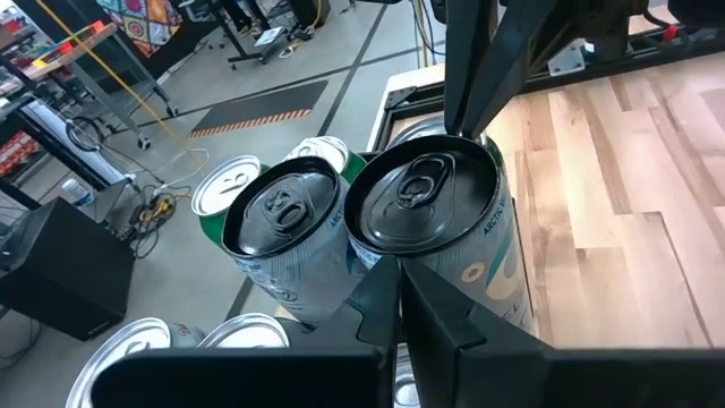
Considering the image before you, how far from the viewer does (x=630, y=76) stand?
552 mm

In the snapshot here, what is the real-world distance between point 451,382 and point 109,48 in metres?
4.60

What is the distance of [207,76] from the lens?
4342 mm

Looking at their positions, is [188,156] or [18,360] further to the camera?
[188,156]

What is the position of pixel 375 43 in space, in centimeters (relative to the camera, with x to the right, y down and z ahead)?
(8.5, -140.6, 314.3)

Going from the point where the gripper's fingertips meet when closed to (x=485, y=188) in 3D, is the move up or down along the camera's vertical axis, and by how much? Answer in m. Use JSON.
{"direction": "up", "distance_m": 0.025}

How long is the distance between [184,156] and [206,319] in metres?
1.83

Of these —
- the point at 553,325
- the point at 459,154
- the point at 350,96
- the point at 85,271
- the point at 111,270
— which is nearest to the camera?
the point at 459,154

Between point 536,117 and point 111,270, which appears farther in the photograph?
point 111,270

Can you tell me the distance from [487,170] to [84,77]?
13.814 ft

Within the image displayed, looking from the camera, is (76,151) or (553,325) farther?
(76,151)

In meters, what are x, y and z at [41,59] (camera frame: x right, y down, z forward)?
(-2.737, -1.247, 3.065)

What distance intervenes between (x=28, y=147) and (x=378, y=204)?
507.2 cm

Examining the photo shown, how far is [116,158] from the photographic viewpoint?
11.560 feet

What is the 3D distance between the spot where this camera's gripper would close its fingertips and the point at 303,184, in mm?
61

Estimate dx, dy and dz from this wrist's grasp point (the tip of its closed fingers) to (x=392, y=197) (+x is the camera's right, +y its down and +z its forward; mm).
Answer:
(-1, -22, 16)

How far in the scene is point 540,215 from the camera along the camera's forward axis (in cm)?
45.3

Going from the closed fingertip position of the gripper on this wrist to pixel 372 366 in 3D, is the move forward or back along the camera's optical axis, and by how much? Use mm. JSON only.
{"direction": "back", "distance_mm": 75}

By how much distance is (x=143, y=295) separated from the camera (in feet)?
6.83

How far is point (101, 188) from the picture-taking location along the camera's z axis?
3.02m

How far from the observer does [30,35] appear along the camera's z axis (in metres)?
3.53

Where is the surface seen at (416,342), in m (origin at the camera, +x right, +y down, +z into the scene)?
(0.012, 0.031, 0.084)

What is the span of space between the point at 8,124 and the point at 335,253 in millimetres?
3395

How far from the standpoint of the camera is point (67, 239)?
1.94 metres

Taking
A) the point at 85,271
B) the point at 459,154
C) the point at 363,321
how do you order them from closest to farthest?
the point at 363,321 < the point at 459,154 < the point at 85,271

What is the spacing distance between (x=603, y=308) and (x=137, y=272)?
2.54 metres

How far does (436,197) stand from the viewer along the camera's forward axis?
11.8cm
